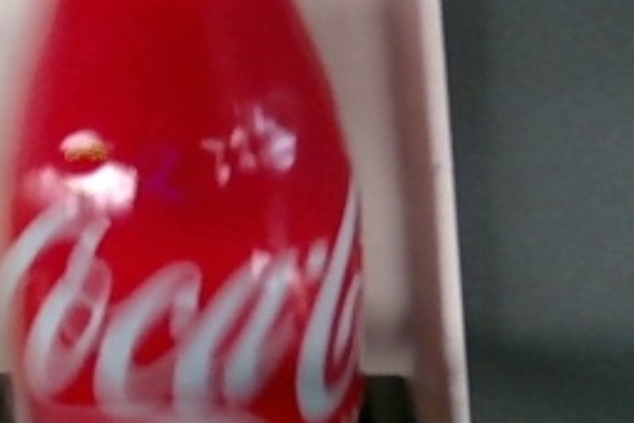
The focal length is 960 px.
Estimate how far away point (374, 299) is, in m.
0.175
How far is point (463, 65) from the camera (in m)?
0.164
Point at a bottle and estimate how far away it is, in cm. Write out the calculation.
Pixel: (182, 245)
Edge pixels: (13, 135), (341, 135)
Span in the image = 341 - 13 = 328 px
True span: about 4.5 cm
Depth = focal length * true span / span in the image = 960 * 4.5 / 328 = 13.2 cm
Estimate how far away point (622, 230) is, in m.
0.160
